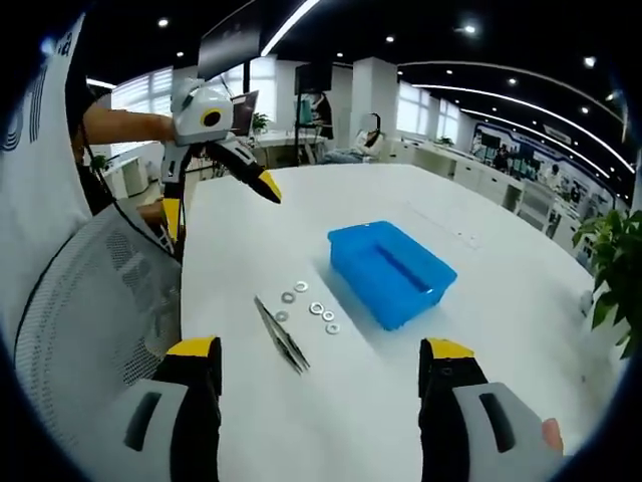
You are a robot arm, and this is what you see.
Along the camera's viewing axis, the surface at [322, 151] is 2.418 meters out.
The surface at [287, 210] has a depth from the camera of 0.511 meters.
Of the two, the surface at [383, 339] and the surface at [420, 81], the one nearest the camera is the surface at [383, 339].
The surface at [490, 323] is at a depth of 0.231 meters.
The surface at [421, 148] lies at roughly 2.735 meters from the camera.
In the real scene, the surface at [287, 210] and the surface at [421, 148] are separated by 3.076 meters, point to point.
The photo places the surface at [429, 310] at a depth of 0.263 meters.
